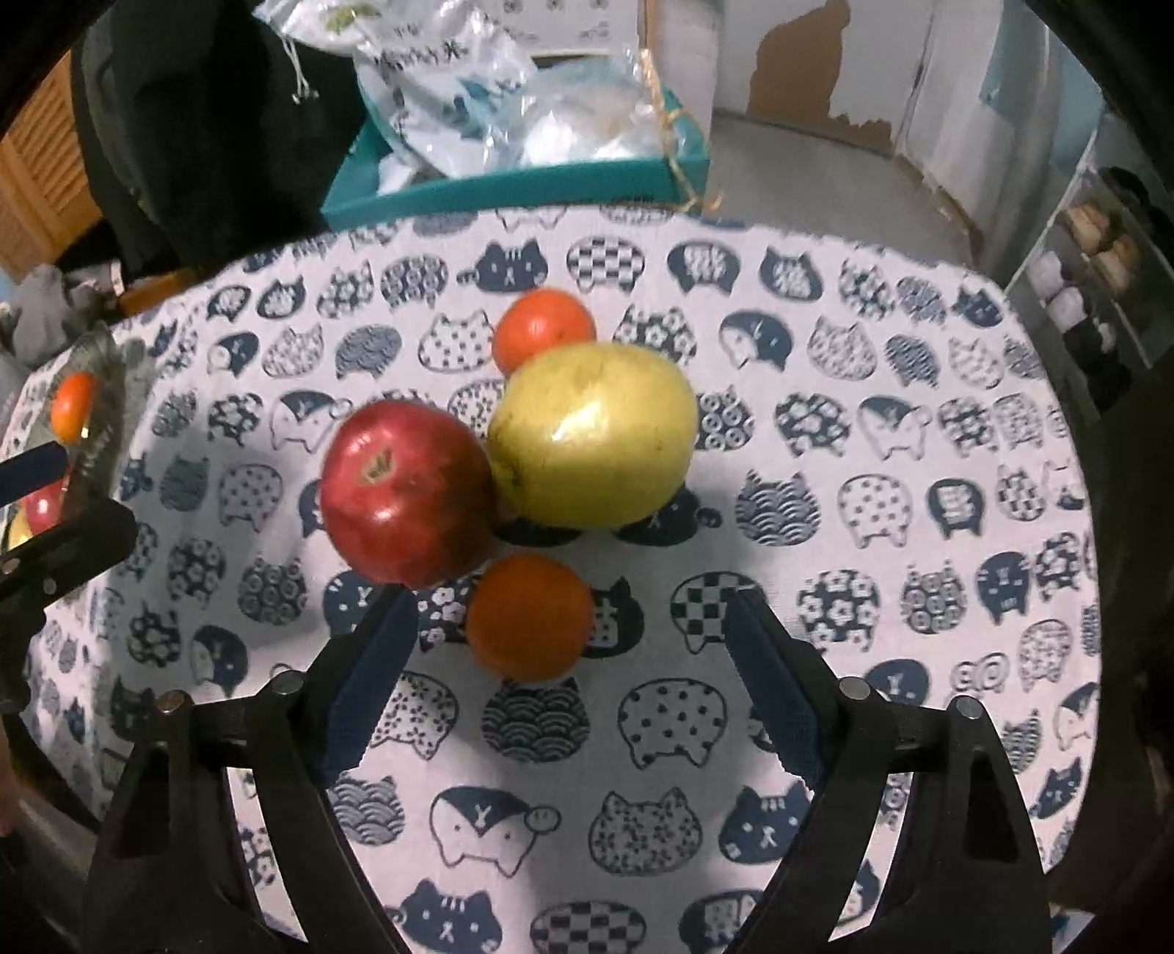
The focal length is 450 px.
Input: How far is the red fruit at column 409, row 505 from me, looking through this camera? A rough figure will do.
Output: Estimated at 13 cm.
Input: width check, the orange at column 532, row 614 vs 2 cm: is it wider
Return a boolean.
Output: true
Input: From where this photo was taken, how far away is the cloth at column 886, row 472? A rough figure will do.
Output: 18 cm, roughly.
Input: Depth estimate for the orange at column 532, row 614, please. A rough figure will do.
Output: About 14 cm from the camera.
